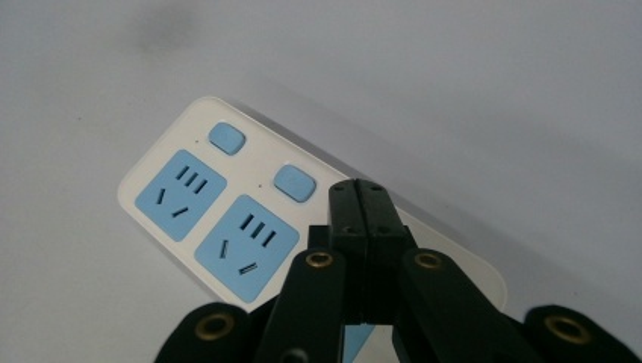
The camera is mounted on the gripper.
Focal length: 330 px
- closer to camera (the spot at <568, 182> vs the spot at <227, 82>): The spot at <568, 182>
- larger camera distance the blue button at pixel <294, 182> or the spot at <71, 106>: The spot at <71, 106>
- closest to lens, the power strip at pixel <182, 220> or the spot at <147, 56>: The power strip at pixel <182, 220>
